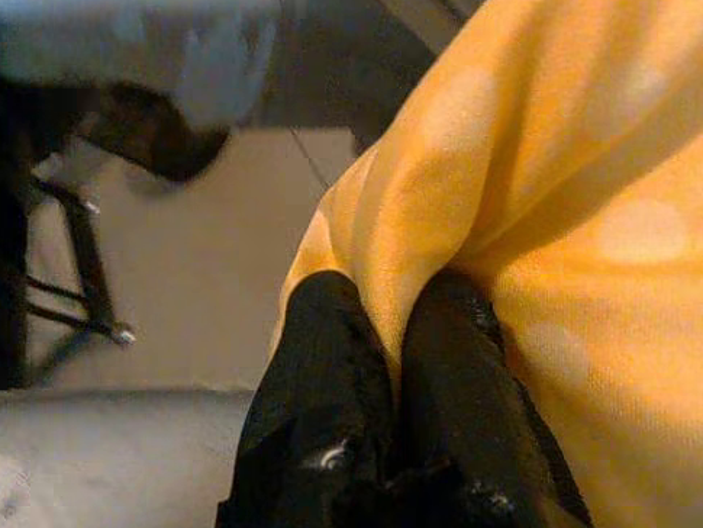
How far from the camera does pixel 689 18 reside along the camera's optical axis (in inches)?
2.76

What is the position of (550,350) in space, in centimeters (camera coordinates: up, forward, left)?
(-1.3, 8.7, -2.9)

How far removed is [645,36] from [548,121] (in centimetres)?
1.5

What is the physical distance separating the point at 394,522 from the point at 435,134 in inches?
1.75

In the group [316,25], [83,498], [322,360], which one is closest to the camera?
[322,360]

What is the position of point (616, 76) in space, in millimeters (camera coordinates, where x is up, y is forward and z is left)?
(23, 73, -33)

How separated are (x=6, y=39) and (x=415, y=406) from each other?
0.236 m

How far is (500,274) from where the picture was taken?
0.088 metres

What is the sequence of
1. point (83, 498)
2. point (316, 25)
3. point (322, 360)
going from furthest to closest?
point (316, 25) → point (83, 498) → point (322, 360)

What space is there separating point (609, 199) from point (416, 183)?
3.0 centimetres

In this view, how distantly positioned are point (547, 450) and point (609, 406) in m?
0.023

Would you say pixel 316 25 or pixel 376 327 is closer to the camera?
pixel 376 327

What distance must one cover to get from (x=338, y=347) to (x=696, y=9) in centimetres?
5.8

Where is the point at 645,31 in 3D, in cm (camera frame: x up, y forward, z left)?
(2.8, 7.1, -3.6)

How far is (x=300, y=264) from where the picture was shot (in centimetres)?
9.5

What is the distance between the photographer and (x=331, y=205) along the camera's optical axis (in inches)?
3.64

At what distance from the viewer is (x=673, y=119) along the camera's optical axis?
0.253 feet

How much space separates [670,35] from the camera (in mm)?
71

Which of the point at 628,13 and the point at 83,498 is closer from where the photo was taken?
the point at 628,13

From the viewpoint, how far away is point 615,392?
0.082 meters

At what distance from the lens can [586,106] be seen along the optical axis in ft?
0.245

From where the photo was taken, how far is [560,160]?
79 mm
